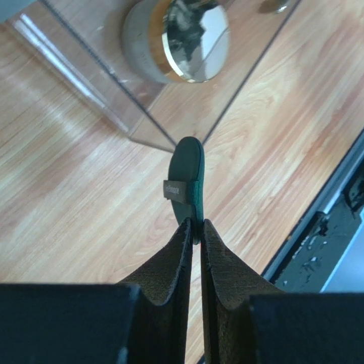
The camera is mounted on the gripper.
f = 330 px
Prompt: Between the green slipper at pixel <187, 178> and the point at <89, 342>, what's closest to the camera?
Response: The point at <89, 342>

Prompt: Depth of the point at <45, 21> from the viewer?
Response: About 0.198 meters

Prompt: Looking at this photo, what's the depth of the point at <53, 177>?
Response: About 0.221 meters

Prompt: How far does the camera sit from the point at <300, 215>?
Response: About 0.427 meters

